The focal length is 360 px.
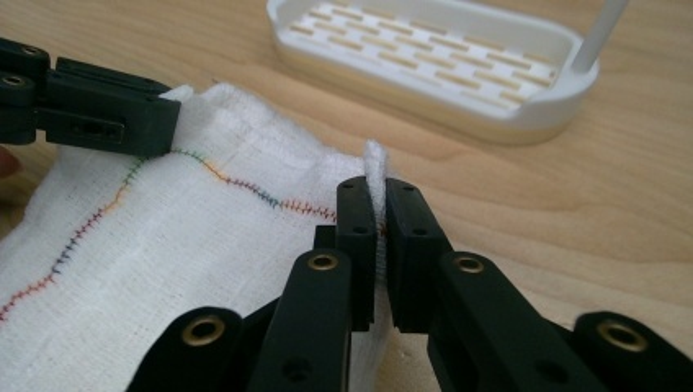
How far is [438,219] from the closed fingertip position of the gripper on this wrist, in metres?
0.037

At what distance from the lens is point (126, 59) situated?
0.215m

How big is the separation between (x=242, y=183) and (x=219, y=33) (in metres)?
0.144

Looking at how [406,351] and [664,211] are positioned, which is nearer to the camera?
[406,351]

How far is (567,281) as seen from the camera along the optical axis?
121 millimetres

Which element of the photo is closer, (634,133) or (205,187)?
(205,187)

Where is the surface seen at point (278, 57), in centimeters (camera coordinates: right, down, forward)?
(-3.9, -8.1, 20.7)

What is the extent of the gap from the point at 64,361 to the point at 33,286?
30 millimetres

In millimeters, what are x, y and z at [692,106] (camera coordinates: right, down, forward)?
(164, -42, 168)

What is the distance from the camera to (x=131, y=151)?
0.122m

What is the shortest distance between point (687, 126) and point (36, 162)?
30.3 cm

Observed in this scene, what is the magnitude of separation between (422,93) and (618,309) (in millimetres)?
111

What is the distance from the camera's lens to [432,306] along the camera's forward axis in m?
0.077

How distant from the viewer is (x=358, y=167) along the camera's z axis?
127mm

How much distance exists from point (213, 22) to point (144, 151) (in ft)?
0.498

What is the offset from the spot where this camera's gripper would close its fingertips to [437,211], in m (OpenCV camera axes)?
(0.027, 0.000, 0.028)

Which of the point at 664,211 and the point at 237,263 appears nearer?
the point at 237,263

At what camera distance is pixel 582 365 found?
48 millimetres

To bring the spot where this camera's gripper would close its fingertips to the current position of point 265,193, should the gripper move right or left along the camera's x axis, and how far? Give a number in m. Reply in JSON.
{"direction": "left", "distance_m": 0.038}

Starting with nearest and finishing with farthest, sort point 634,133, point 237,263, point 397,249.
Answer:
point 397,249
point 237,263
point 634,133

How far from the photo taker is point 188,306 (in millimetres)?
102

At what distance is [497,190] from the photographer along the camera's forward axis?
14.5cm

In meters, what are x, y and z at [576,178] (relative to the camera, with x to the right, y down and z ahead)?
(0.095, -0.007, 0.146)

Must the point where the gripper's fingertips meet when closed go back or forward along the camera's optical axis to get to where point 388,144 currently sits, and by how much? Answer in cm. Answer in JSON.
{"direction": "forward", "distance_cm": 5.0}

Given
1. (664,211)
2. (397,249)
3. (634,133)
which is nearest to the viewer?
(397,249)

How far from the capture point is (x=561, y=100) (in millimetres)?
139

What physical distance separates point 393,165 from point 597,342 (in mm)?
107
